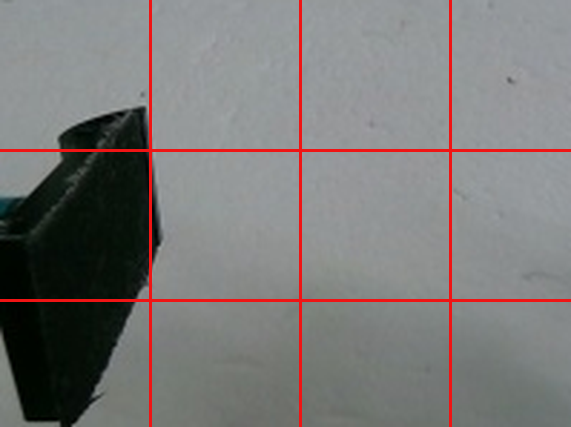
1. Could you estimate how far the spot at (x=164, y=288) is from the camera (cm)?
14.1
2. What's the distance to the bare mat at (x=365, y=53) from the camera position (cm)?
18.3
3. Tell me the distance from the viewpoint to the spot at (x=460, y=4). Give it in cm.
19.3
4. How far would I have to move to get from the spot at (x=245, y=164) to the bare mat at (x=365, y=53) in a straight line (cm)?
5.4
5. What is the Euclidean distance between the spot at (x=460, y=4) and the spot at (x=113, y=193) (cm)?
14.3
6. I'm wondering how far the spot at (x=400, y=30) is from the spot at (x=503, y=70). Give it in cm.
3.4
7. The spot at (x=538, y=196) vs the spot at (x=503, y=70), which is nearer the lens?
spot at (x=538, y=196)
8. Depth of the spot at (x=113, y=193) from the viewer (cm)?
9.5
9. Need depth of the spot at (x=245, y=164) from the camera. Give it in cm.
16.0
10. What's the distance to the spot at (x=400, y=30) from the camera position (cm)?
18.8
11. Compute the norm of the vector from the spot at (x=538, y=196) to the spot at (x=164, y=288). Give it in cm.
9.0
